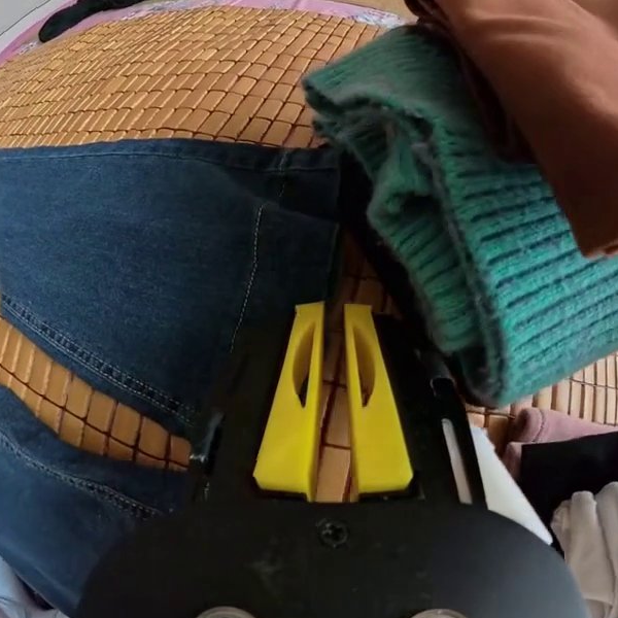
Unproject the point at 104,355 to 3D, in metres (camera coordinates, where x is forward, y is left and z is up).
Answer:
(0.177, 0.146, -0.033)

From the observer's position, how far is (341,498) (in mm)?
166

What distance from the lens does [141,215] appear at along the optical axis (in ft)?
0.718

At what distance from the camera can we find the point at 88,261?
20.2 cm

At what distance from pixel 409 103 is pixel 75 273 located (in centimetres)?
26.0

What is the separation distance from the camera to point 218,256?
206 mm

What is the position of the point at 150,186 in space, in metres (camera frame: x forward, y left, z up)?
(0.230, 0.145, 0.109)

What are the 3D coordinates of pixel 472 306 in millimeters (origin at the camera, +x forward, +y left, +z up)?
(96, -60, 1)

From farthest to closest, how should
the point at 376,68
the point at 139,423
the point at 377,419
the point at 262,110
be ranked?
the point at 262,110 > the point at 139,423 > the point at 376,68 > the point at 377,419

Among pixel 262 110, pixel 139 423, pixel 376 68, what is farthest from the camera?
pixel 262 110

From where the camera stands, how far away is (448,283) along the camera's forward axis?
0.330ft

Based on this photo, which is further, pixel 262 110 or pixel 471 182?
pixel 262 110

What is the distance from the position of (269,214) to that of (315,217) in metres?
0.036

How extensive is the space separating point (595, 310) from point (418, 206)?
0.087 metres

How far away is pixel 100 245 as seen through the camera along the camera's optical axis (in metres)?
0.207

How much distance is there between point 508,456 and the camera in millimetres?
158

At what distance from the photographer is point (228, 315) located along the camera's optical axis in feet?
0.628

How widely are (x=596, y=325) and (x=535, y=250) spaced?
0.048 metres

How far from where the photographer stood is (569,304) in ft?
0.271

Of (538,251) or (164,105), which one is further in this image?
(164,105)

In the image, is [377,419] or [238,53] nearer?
[377,419]

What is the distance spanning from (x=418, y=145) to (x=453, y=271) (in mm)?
48

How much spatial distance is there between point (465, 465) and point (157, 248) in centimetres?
23.3
